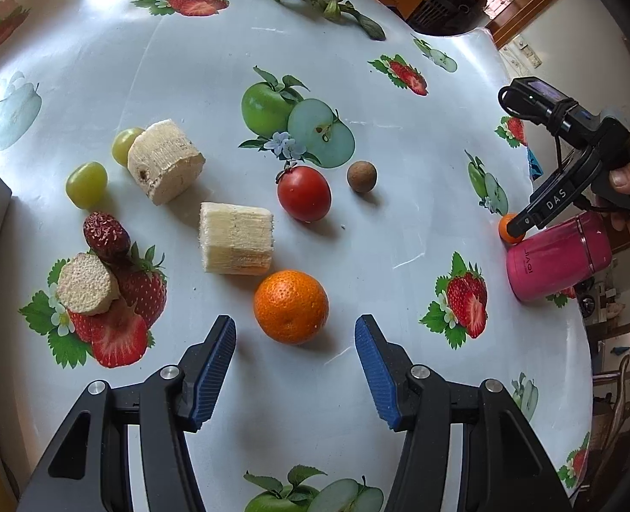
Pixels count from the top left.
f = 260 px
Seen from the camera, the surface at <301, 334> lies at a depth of 11.7 cm.
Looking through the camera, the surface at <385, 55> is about 24.9 cm away.
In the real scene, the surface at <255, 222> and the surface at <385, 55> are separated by 29.1 cm, point to point.
